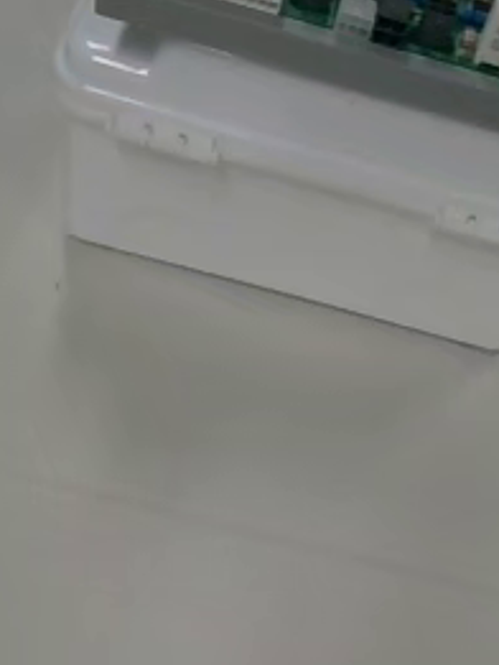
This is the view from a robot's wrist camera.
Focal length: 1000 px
Depth reading at the point at 375,375? Answer in a sentence.
Answer:
Measured from the camera, the point at 375,375 is 49.7 cm away.
Depth reading at the point at 161,650? Answer in a sentence.
Answer:
Measured from the camera, the point at 161,650 is 38.6 cm away.
Depth reading at the point at 484,67? Answer in a sentence.
Answer:
Measured from the camera, the point at 484,67 is 41.2 cm away.
Depth reading at the point at 375,538? Answer in a sentence.
Answer:
Measured from the camera, the point at 375,538 is 43.6 cm away.
Depth reading at the point at 311,309? Answer in a sentence.
Answer:
Measured from the camera, the point at 311,309 is 51.8 cm away.
Depth reading at the point at 156,452? Answer in a sentence.
Answer:
Measured from the camera, the point at 156,452 is 44.6 cm away.
From the camera, how far is the point at 148,189? Answer in a sentence.
Answer:
Measured from the camera, the point at 148,189 is 47.4 cm away.
